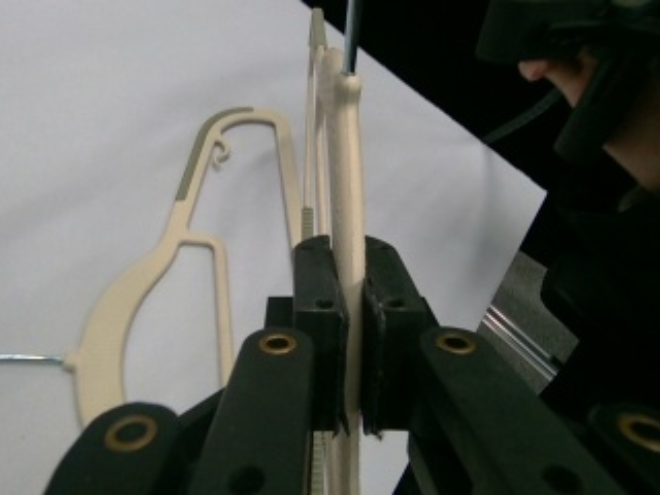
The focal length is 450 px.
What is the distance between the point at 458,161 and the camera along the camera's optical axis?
0.447 meters

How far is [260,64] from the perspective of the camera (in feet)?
1.303

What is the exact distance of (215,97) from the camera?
341 millimetres

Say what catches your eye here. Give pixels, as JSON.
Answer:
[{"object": "cream hanger", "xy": [345, 155]}]

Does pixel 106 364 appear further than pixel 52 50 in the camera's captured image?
No

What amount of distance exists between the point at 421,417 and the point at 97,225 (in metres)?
0.213

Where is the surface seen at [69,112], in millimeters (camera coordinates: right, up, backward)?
(-164, 85, -268)

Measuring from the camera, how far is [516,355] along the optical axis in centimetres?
132.1

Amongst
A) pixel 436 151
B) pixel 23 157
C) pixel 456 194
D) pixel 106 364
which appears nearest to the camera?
pixel 106 364

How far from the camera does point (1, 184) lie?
22.0 cm

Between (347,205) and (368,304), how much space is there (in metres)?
0.020

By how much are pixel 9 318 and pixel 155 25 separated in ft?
0.924

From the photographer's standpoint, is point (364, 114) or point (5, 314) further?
point (364, 114)

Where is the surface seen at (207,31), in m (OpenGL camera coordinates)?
(-0.110, 0.194, -0.393)

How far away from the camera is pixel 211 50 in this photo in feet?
1.241

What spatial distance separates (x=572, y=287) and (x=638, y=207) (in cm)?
9.0

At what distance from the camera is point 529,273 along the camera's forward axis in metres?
1.612

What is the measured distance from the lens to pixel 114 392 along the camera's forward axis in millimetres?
186
